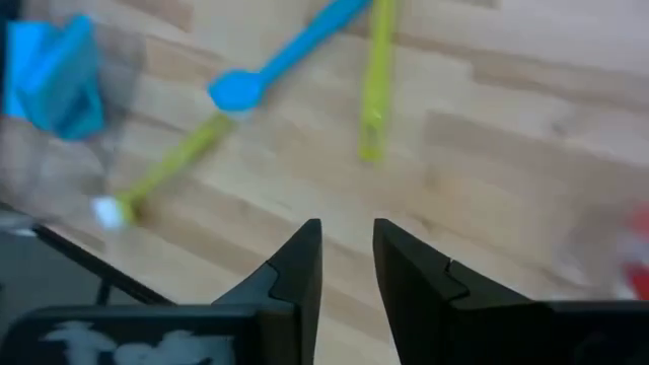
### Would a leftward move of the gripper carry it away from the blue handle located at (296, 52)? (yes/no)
no

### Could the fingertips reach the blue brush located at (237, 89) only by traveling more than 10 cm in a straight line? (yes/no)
yes

